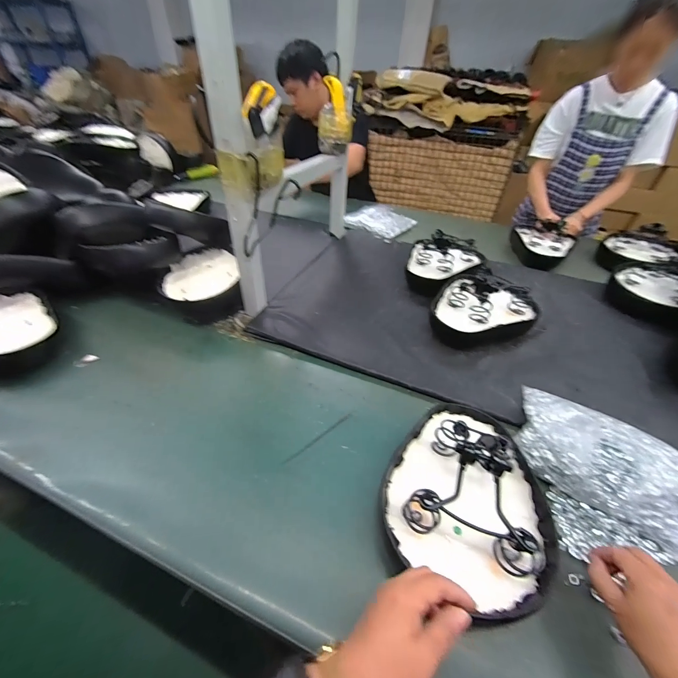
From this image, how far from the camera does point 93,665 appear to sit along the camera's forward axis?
40.99 inches

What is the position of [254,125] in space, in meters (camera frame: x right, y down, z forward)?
(-0.151, -0.380, 0.548)

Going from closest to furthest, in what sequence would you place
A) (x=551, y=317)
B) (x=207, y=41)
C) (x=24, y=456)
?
(x=207, y=41), (x=24, y=456), (x=551, y=317)

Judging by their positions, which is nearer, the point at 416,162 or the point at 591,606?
the point at 591,606

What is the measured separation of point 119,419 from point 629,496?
0.854 meters

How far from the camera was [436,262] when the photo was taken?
88.2cm

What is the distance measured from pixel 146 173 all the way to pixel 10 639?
165.9 cm

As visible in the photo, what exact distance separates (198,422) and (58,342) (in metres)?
0.378

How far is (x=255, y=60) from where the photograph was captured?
4.902 ft

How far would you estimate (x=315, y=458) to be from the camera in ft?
1.733

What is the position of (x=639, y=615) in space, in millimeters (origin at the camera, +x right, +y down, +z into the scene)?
(304, 280, 311)

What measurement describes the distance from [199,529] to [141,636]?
1.189 m

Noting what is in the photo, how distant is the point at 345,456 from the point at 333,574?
0.536ft

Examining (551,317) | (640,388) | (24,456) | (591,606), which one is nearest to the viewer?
(591,606)

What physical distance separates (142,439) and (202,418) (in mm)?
105

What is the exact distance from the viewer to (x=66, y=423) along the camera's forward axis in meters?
0.572

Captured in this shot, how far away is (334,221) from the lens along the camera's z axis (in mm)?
1103

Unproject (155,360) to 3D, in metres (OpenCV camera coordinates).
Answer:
(-0.403, 0.048, 0.677)

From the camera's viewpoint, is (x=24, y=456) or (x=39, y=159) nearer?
(x=24, y=456)

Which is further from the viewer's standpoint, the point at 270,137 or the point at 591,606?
the point at 270,137

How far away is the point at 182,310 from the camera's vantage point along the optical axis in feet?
2.587

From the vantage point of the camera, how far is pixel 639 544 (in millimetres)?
439

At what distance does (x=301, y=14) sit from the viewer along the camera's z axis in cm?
141.6
